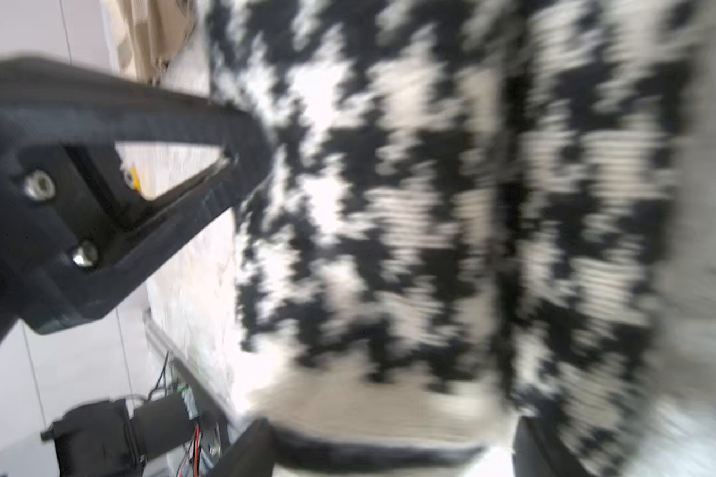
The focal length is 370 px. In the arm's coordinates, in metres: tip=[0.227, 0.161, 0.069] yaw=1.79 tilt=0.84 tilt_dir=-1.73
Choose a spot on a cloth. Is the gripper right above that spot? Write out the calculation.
Cloth: pixel (452, 28)
Going straight down, the gripper lands at: (512, 345)
Offset right in the image ≈ -0.005 m
Offset up in the image ≈ 0.093 m
Image right, in the arm's axes = (cos(yaw), sin(yaw)) = (cos(1.79), sin(1.79)) = (-0.217, 0.976)
Image up, in the arm's axes = (-sin(yaw), cos(yaw)) = (-0.976, -0.217)
Move = offset right × image right + offset up × image up = -0.005 × (-0.217, 0.976) + 0.093 × (-0.976, -0.217) = (-0.090, -0.025) m
New position = tip + move = (0.227, 0.161) + (-0.090, -0.025) = (0.137, 0.136) m
Length of the move = √((-0.090)² + (-0.025)²) = 0.093 m
Lined up (within 0.02 m)? 0.093 ≥ 0.02, so no
